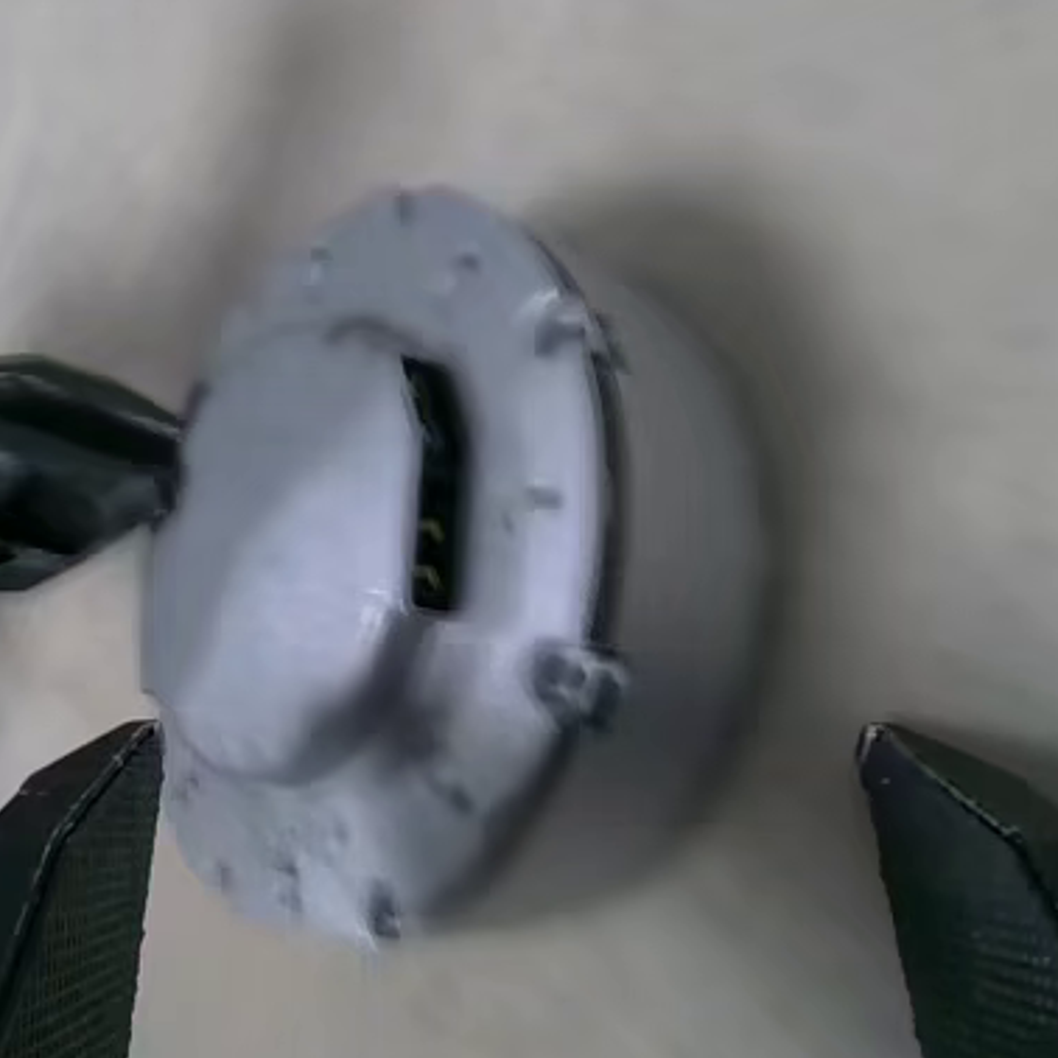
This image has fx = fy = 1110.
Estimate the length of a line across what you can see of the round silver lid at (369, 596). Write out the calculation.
Actual size ≈ 7.8 cm
Opposite edges: (295, 918), (463, 196)
Size in pixels = √((463 - 295)² + (918 - 196)²) = 741 px
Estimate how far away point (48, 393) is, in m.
0.151
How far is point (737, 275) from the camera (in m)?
0.129
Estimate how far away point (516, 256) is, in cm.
10.7
